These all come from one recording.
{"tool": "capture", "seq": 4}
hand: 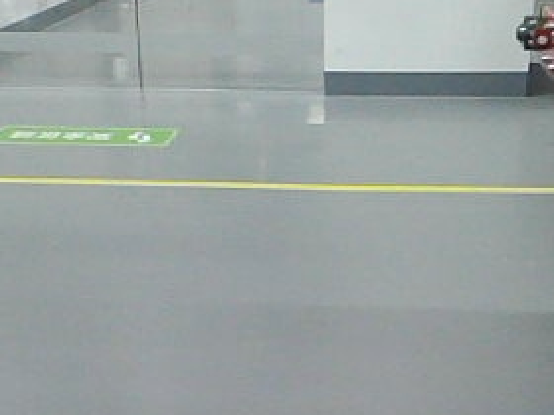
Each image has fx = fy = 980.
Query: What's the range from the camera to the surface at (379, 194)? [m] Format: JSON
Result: {"answer_m": 3.18}
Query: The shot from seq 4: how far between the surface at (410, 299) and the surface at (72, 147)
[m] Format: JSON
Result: {"answer_m": 1.85}
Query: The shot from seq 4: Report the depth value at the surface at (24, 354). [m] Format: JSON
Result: {"answer_m": 2.16}
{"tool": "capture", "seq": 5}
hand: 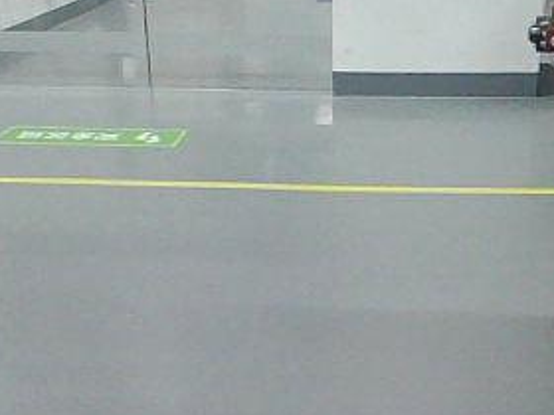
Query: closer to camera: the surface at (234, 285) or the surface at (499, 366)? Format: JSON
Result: {"answer": "surface at (499, 366)"}
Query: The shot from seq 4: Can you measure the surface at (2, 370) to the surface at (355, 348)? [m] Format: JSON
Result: {"answer_m": 0.76}
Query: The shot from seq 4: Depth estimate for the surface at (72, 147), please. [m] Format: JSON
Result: {"answer_m": 3.79}
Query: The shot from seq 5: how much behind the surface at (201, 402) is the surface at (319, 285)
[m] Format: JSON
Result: {"answer_m": 0.55}
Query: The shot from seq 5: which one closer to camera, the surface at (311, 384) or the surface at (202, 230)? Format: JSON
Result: {"answer": "surface at (311, 384)"}
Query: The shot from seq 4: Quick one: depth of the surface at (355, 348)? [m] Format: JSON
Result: {"answer_m": 2.15}
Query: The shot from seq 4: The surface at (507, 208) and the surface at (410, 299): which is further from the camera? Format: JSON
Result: {"answer": "surface at (507, 208)"}
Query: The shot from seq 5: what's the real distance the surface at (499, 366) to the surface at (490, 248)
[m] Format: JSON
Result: {"answer_m": 0.70}
